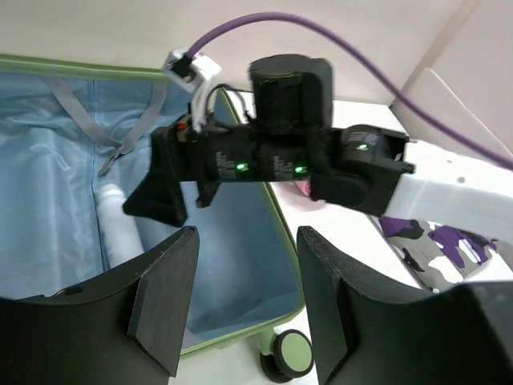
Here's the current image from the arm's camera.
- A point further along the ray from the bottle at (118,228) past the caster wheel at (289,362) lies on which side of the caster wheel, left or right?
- right
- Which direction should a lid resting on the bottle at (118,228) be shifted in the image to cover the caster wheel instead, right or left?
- right
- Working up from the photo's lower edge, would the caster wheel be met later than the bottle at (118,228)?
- no
